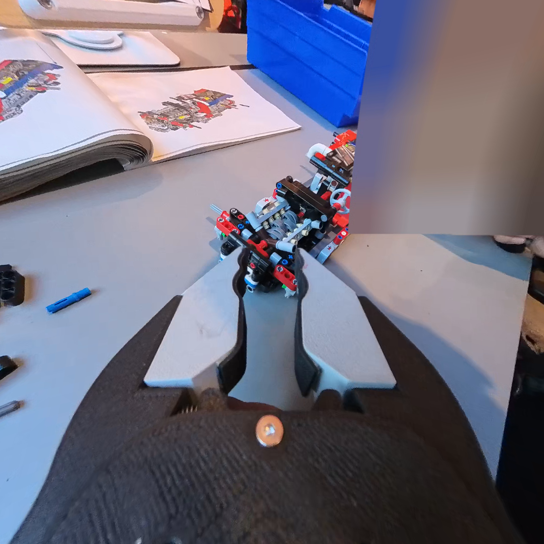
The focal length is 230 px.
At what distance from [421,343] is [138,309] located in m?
0.233

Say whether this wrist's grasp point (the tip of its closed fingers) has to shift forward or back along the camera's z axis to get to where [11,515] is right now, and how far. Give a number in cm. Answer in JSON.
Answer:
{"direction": "back", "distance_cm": 5.1}

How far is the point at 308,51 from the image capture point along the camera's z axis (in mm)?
370

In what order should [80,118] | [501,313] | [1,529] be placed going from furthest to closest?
[501,313] > [80,118] > [1,529]

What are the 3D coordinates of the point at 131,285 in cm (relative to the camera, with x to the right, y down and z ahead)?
(-10.4, 1.0, 17.0)

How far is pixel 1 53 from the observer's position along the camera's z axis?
0.722ft

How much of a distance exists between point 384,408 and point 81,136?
0.275 metres

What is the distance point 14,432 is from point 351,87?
0.499 m

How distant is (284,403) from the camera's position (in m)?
0.151

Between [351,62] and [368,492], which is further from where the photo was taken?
[351,62]

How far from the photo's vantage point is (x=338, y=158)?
202 millimetres

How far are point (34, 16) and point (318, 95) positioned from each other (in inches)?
14.26

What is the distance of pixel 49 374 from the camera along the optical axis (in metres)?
0.131

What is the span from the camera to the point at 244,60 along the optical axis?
475 millimetres

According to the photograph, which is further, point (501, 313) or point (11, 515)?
point (501, 313)

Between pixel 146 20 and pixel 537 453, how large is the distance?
0.588 meters

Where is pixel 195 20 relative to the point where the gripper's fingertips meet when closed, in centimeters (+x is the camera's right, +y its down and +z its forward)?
(-11.0, -34.8, 17.7)

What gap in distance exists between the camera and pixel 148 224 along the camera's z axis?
202mm

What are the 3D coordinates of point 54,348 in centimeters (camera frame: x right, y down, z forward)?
(-13.2, 4.6, 13.8)

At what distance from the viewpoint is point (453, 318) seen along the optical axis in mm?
226

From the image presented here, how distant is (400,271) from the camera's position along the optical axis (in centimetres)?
24.4

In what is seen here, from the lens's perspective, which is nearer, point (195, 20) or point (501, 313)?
point (501, 313)

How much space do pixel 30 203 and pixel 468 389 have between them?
390 millimetres

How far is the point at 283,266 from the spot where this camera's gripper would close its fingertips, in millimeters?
28

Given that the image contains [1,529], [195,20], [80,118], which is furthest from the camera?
[195,20]

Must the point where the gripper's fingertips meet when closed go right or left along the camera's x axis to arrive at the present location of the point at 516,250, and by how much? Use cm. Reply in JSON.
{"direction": "right", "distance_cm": 32.9}

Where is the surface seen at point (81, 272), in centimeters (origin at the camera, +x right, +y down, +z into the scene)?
(-13.9, 0.1, 16.6)
